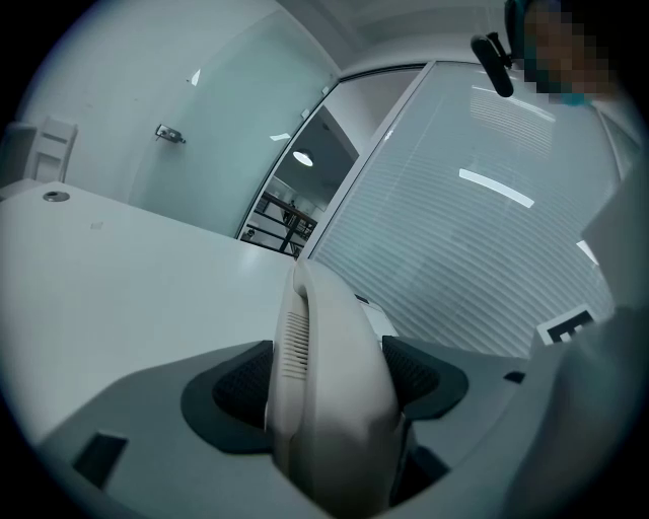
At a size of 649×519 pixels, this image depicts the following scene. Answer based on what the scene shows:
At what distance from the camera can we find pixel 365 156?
1.975 feet

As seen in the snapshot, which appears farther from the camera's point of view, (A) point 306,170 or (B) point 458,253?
(A) point 306,170

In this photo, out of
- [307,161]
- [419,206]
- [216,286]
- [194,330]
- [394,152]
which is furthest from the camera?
[307,161]

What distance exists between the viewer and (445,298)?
0.37m

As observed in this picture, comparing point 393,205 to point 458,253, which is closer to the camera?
point 458,253

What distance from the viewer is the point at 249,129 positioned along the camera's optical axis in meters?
0.88

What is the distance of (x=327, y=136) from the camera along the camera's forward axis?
8.118ft

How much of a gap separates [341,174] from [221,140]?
3.03 meters

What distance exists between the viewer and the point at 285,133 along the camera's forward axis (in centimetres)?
106.0

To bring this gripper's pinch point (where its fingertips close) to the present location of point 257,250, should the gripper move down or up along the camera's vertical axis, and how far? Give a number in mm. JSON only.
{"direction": "up", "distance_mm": 85}

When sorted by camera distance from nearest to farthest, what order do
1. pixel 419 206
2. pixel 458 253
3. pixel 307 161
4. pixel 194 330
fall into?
pixel 194 330
pixel 458 253
pixel 419 206
pixel 307 161

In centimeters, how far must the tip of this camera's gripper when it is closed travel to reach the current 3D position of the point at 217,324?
17.3

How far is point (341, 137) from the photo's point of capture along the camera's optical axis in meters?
1.72

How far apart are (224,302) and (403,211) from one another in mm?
566

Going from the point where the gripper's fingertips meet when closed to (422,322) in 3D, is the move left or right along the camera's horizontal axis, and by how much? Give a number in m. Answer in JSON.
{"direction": "right", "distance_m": 0.275}

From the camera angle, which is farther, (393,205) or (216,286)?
(393,205)

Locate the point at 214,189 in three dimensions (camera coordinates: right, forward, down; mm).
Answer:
(-857, 950, -547)

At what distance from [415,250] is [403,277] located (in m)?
0.09

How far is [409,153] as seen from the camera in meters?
0.50

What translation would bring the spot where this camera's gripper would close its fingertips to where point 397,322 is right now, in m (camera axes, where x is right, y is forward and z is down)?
(0.211, 0.325, 0.142)

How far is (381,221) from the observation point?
53.1 cm

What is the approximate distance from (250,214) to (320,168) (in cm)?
277.6

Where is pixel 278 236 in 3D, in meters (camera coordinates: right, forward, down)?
(-0.666, 2.028, -0.328)

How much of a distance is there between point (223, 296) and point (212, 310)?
40 millimetres

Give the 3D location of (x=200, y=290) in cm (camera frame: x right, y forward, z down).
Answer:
(-20.2, 20.1, 4.8)

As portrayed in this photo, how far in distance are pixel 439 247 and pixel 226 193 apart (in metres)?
1.39

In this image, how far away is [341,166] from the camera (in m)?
3.20
